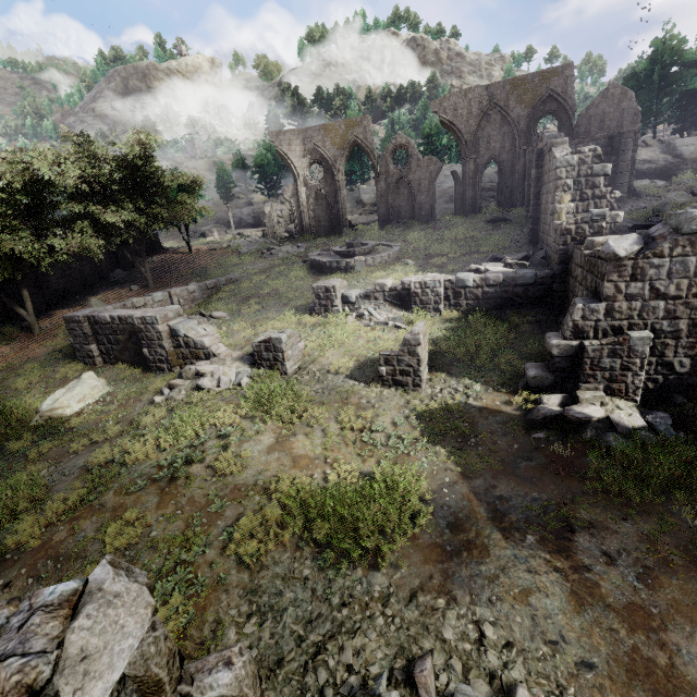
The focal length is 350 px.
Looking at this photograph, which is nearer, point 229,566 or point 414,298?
point 229,566

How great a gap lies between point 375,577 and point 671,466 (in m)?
6.09

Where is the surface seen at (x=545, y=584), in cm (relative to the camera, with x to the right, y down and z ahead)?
(318, 381, 563)

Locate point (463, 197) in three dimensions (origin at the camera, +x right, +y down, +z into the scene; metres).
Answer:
(10.41, -13.66, 31.56)

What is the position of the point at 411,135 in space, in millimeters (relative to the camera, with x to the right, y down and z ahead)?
(13297, -45209, 74000)

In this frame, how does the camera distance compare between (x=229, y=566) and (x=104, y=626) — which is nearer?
(x=104, y=626)

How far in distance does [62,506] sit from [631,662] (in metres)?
10.1

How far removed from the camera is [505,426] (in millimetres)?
9008

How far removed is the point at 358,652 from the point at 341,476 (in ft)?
11.0

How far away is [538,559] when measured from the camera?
236 inches

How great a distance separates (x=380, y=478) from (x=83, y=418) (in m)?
10.8

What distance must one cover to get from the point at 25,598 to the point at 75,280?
33.4 meters

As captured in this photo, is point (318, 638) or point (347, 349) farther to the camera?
point (347, 349)

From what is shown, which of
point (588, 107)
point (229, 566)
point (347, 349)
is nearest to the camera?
point (229, 566)

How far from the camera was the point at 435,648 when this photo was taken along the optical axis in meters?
5.10

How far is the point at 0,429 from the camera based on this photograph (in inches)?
470

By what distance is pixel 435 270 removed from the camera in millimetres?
19547

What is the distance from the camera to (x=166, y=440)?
28.6ft

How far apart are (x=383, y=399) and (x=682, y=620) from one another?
704 centimetres

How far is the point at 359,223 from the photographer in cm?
4641

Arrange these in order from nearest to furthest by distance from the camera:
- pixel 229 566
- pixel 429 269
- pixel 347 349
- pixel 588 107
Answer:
pixel 229 566
pixel 347 349
pixel 429 269
pixel 588 107

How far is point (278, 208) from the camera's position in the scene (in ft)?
170

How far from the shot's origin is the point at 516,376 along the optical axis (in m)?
10.5
